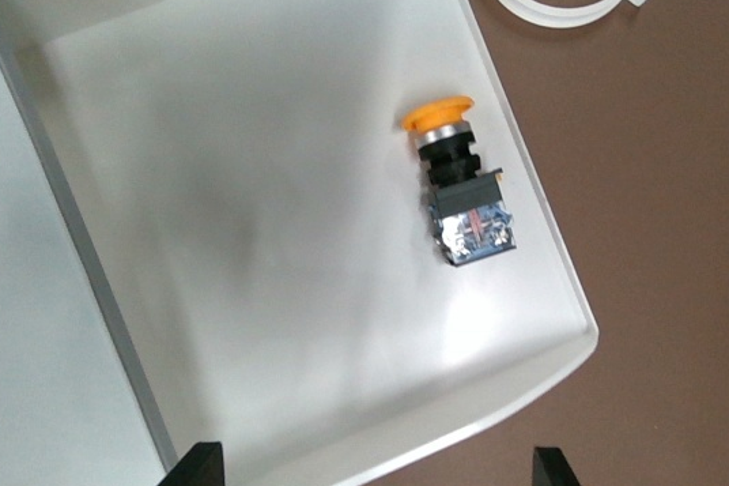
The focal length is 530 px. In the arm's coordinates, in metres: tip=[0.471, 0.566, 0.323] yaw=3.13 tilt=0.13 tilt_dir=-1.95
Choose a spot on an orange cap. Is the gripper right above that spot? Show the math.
Orange cap: pixel (444, 112)
Going straight down, the gripper lands at: (386, 379)
Error right in the picture ≈ 0.030 m
Error up in the picture ≈ 0.136 m
Picture right, in the arm's axes = (cos(yaw), sin(yaw)) = (cos(3.13), sin(3.13)) = (-1.000, 0.012)
Picture up, in the arm's axes = (-sin(yaw), cos(yaw)) = (-0.012, -1.000)
Move = error right × picture right + error up × picture up = 0.030 × (-1.000, 0.012) + 0.136 × (-0.012, -1.000) = (-0.032, -0.136) m
Target = tip + move = (0.471, 0.566) + (-0.032, -0.136) = (0.439, 0.430) m
Distance to move = √((-0.032)² + (-0.136)²) = 0.140 m
Lined up (within 0.02 m)? 0.140 ≥ 0.02, so no
